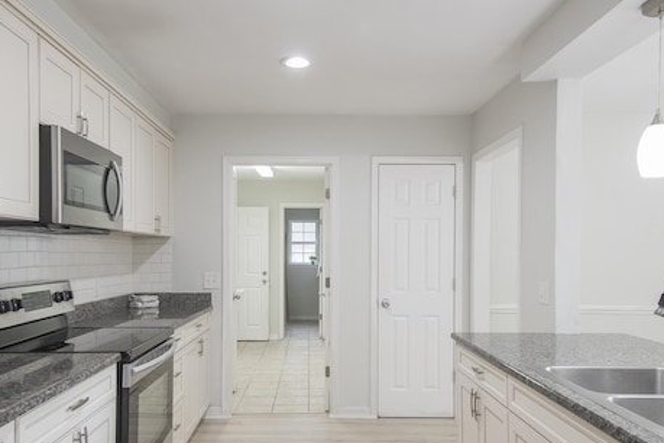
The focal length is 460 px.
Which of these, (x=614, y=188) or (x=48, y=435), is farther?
(x=614, y=188)

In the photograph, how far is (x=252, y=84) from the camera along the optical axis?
10.3ft

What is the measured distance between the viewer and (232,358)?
12.2 feet

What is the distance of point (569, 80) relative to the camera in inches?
99.4

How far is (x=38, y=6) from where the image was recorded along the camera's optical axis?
2.00m

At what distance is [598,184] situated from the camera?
3.87 m

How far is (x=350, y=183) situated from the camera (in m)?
3.79

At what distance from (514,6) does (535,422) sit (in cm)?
179

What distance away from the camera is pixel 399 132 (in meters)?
3.85

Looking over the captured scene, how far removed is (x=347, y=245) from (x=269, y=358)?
8.74ft

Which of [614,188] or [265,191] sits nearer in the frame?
[614,188]

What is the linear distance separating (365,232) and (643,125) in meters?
2.48

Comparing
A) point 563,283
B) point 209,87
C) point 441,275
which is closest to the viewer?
point 563,283

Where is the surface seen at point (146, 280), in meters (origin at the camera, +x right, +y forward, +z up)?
(-1.47, 3.57, -0.47)

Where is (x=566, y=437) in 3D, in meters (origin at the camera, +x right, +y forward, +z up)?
(0.69, 1.31, -0.64)

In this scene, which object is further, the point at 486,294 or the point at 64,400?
the point at 486,294

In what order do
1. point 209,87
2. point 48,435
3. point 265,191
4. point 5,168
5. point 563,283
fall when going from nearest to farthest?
1. point 48,435
2. point 5,168
3. point 563,283
4. point 209,87
5. point 265,191

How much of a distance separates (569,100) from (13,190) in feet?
8.66

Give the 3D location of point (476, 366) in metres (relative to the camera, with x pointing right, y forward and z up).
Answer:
(0.66, 2.06, -0.67)

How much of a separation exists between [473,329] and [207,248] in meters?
2.28

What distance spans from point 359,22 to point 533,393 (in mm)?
1837

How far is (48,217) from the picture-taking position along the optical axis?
1.79 meters

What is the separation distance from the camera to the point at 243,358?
18.7ft
